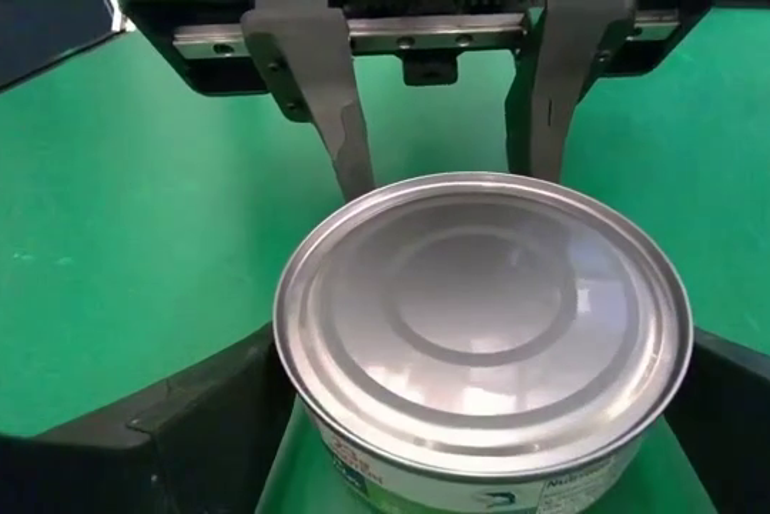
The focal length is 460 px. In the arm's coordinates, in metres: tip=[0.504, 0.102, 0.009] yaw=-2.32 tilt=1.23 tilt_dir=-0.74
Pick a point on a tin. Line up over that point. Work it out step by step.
Tin: pixel (484, 311)
Spot straight below the gripper: (474, 336)
Offset right in the image ≈ 0.001 m
Offset up in the image ≈ -0.009 m, ignoring height (the point only appears above the landing spot because of the viewpoint)
Image right, in the arm's axes = (cos(yaw), sin(yaw)) = (cos(-2.32), sin(-2.32)) = (-0.681, -0.732)
Image up, in the arm's axes = (-sin(yaw), cos(yaw)) = (0.732, -0.681)
Move = offset right × image right + offset up × image up = 0.001 × (-0.681, -0.732) + (-0.009) × (0.732, -0.681) = (-0.007, 0.005) m
New position = tip + move = (0.504, 0.102) + (-0.007, 0.005) = (0.497, 0.107) m
Distance to move = √((-0.007)² + 0.005²) = 0.009 m
Lined up already (within 0.02 m)? 0.009 < 0.02, so yes
